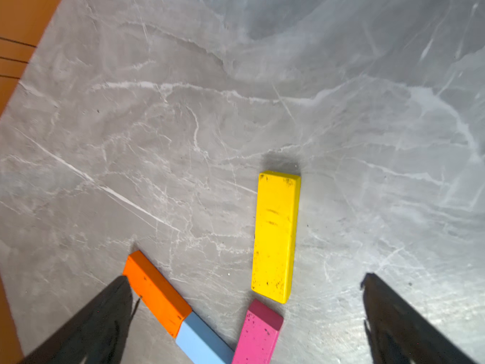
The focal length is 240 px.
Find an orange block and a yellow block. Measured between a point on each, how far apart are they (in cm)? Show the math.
Orange block: at (150, 285), depth ≈ 25.1 cm
Yellow block: at (277, 187), depth ≈ 17.8 cm
Difference in the image plane ≈ 16.2 cm
Depth difference = 25.1 − 17.8 = 7.3 cm
Distance = √(difference in the image plane² + depth difference²) = √(16.2² + 7.3²) = 17.8 cm
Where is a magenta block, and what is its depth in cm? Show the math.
Location: (263, 323)
Opposite edges: (240, 334), (275, 345)
Apparent size = √((275 − 240)² + (345 − 334)²) = 37 px
True size ≈ 3.0 cm
Depth = focal length × true size ÷ apparent size = 240 × 3.0 ÷ 37 = 19.5 cm
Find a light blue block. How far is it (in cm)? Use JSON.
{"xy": [198, 341], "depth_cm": 22.5}
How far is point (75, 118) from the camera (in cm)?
32.0
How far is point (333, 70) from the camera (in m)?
0.169
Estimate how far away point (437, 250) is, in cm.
14.8
